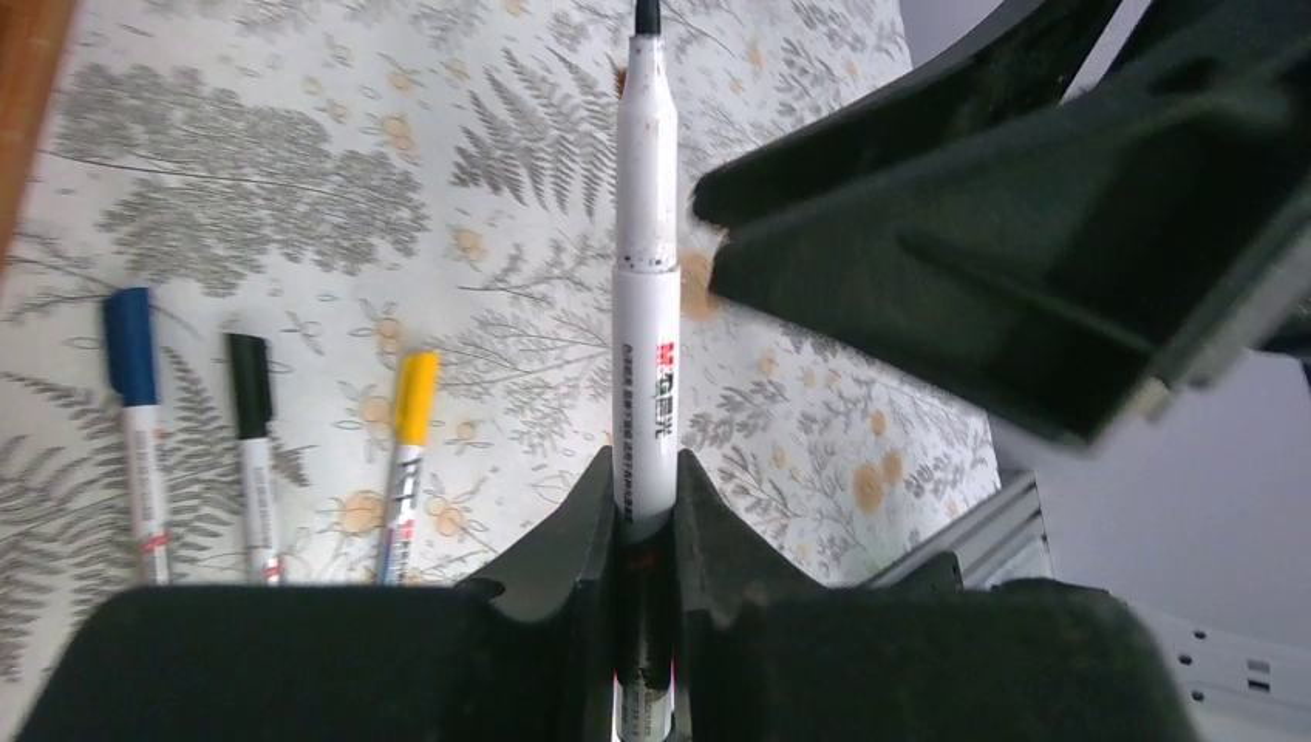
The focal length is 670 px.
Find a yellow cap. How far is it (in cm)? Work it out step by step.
Location: (421, 367)
Edge pixels: (406, 445), (423, 352)
Size in pixels = √((423 − 406)² + (445 − 352)²) = 95 px
Real size ≈ 4.1 cm
Distance = focal length × real size / size in pixels = 670 × 4.1 / 95 = 28.9 cm
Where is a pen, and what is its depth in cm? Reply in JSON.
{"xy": [129, 339], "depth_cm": 22.6}
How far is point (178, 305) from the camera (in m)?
0.245
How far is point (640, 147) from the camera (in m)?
0.085
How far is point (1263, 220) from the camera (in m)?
0.115
